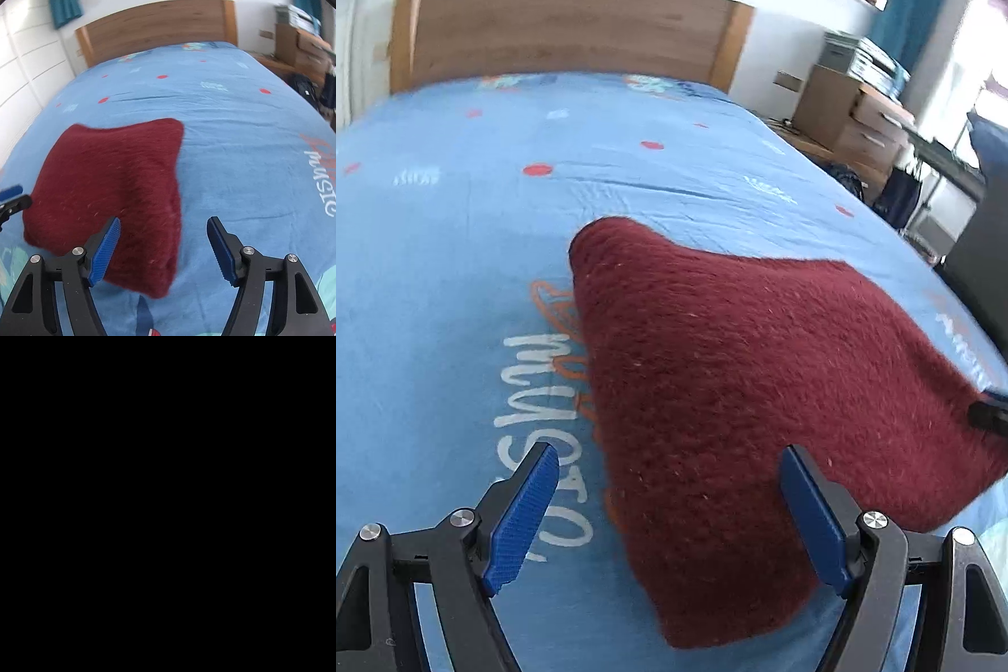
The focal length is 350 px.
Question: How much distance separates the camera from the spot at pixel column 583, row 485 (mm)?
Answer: The spot at pixel column 583, row 485 sits about 154 mm away.

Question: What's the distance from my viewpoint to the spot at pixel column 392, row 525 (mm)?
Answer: I'd estimate 107 mm.

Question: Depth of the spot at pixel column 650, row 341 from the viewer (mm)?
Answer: The camera is 147 mm from the spot at pixel column 650, row 341.

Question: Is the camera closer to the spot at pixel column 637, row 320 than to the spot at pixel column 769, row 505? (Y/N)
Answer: N

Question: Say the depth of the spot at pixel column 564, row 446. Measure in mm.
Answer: Somewhere near 165 mm.

